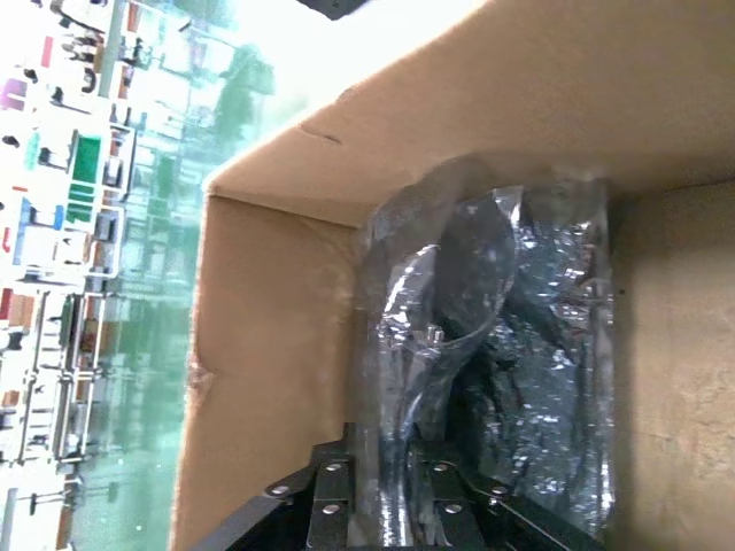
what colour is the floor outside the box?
the floor is green.
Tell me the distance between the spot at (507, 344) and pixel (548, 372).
2.4cm
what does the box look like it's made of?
it looks like it's made of cardboard.
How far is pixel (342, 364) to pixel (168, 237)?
397.1cm
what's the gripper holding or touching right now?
a shiny, see-through grey plastic bag
